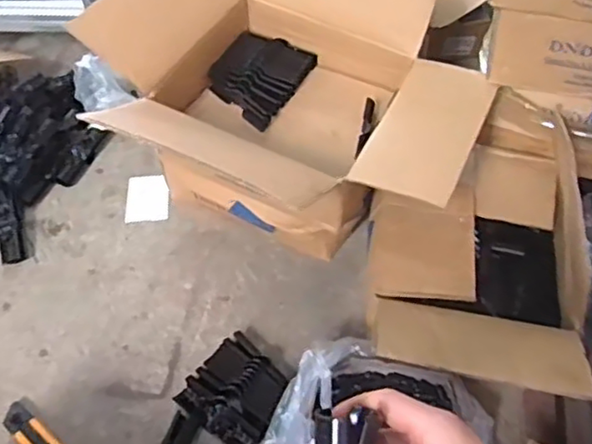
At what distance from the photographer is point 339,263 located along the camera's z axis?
1.043 meters

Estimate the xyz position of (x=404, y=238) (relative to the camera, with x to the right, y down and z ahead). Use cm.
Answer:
(15.9, 2.3, 93.3)

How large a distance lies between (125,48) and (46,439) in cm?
52.4

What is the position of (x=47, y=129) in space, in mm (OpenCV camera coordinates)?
(-418, -160, 1151)

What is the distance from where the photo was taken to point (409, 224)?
37.25 inches

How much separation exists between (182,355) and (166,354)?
0.075 feet

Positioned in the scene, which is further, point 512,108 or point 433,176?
point 512,108

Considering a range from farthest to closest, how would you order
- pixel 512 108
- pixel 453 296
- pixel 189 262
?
pixel 189 262
pixel 512 108
pixel 453 296

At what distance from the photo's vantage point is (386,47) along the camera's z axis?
99.6 cm

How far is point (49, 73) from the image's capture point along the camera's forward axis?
1.373 metres

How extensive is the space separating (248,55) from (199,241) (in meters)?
0.313

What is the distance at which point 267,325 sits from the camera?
1.006m

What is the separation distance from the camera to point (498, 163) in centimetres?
101.8

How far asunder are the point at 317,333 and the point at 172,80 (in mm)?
430

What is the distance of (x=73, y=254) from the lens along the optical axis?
3.546 ft

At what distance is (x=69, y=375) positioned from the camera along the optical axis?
3.163 ft

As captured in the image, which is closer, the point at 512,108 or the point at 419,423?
the point at 419,423

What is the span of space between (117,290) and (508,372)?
0.599 metres

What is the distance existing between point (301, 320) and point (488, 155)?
400mm

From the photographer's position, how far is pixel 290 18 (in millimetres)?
1046

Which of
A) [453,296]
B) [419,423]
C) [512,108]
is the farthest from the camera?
[512,108]

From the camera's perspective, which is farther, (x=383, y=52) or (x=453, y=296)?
(x=383, y=52)

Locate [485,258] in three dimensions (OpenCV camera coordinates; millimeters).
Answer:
(282, 54, 942)
